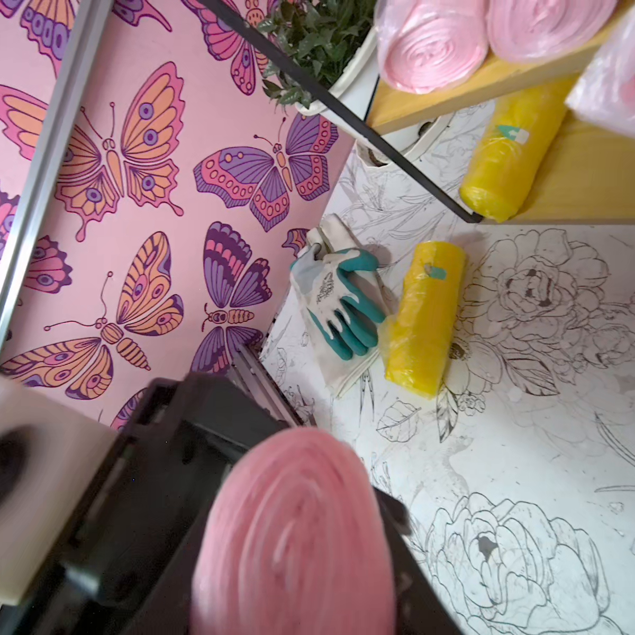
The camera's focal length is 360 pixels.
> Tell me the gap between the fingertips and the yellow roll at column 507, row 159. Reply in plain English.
The yellow roll at column 507, row 159 sits 31.9 cm from the gripper's fingertips.
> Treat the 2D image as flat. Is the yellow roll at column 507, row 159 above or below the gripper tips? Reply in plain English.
The yellow roll at column 507, row 159 appears above the gripper tips in the 2D image.
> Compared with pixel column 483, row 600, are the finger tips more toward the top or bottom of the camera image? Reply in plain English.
The finger tips are closer to the top edge than pixel column 483, row 600.
